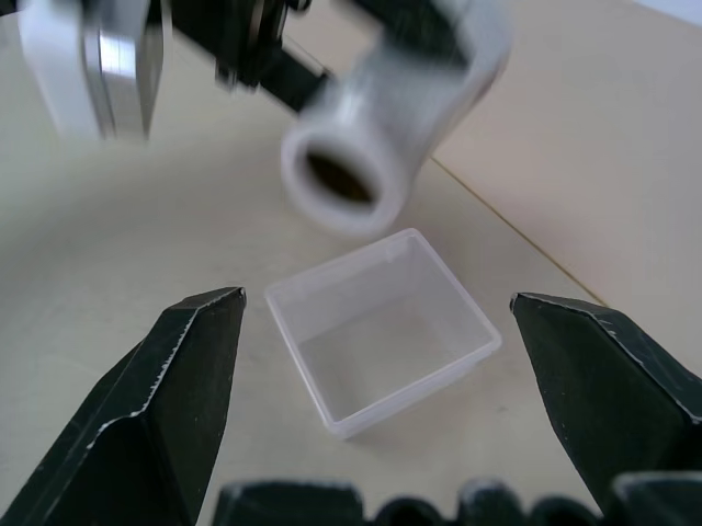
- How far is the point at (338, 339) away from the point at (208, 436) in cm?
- 16.0 cm
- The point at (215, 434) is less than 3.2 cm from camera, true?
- no
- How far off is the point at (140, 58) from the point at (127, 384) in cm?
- 9.7 cm
